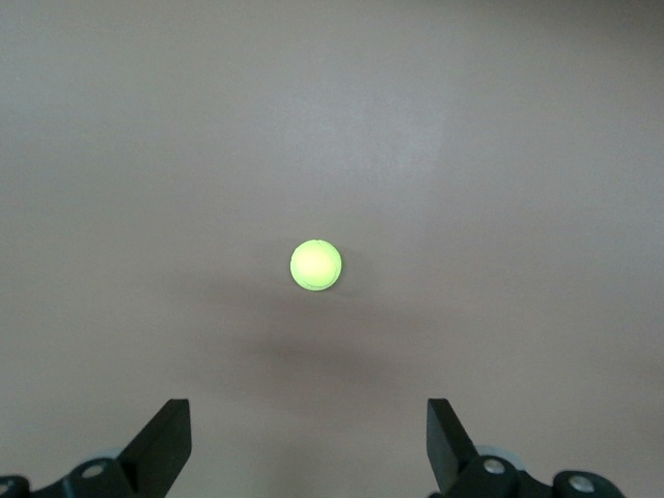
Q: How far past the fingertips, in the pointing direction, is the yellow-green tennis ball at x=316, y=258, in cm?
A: 34.0 centimeters
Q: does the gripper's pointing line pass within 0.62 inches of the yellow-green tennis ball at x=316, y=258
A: No
